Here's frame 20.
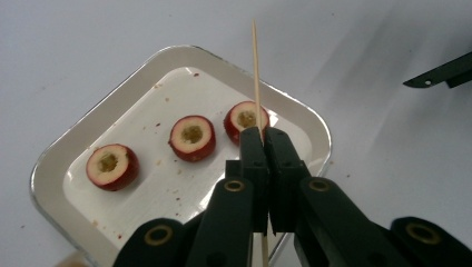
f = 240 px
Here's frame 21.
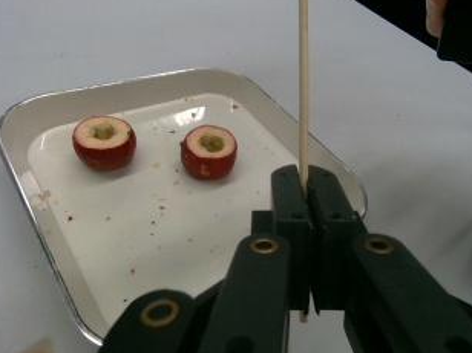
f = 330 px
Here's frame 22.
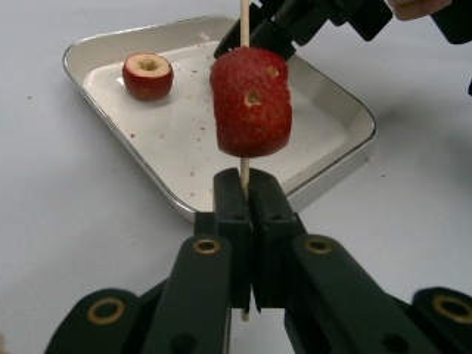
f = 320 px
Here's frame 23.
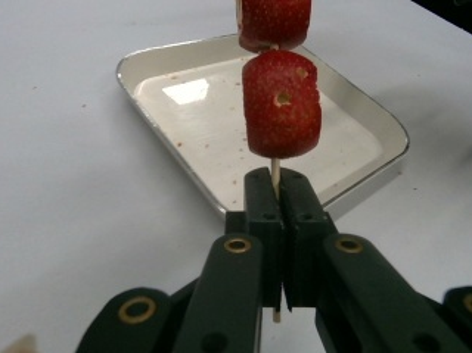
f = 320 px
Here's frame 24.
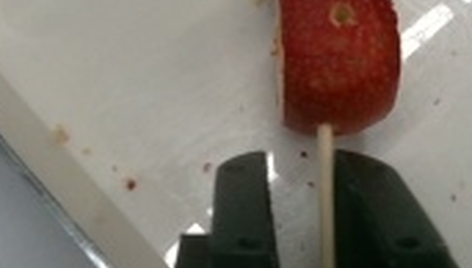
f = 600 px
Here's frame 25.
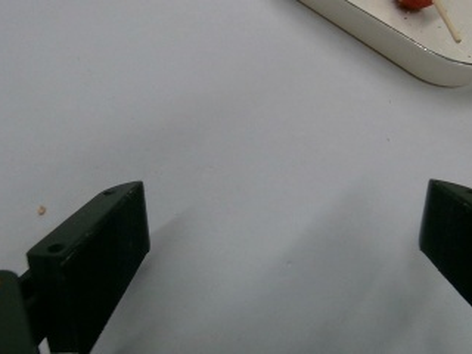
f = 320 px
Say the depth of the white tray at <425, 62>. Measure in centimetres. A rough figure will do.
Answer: 15
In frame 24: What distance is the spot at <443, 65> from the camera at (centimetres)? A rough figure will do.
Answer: 13
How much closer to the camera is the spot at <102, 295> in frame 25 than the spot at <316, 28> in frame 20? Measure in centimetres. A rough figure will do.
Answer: 16
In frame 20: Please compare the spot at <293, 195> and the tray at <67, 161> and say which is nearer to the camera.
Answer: spot at <293, 195>
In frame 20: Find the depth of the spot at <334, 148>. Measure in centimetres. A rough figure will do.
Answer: 17
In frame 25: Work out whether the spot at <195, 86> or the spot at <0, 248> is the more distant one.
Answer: spot at <195, 86>
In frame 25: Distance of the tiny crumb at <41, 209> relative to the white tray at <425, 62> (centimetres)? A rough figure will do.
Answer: 17
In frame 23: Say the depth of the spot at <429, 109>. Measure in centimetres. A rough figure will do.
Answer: 27
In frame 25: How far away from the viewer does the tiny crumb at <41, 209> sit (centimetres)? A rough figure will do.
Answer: 12
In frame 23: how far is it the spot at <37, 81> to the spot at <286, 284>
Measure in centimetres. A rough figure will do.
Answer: 20
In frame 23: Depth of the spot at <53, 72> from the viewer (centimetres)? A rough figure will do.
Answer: 20
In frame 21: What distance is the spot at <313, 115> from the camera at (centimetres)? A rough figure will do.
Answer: 26
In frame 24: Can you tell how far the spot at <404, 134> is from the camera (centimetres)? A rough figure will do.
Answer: 12
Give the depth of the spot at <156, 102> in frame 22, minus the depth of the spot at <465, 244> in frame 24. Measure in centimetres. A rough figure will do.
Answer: 7
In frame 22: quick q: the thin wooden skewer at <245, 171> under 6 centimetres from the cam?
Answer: no
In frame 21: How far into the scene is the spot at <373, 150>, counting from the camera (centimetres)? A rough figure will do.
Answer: 24
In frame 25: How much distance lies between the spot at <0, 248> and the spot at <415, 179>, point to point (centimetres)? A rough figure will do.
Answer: 15
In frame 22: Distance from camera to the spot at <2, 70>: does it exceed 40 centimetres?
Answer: no
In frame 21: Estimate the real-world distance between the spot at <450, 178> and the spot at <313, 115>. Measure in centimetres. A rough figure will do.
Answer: 11
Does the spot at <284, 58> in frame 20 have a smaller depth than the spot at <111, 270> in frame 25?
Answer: no
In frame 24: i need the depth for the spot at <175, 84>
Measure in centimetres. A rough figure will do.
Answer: 13
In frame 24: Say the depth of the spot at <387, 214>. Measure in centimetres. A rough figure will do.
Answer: 8
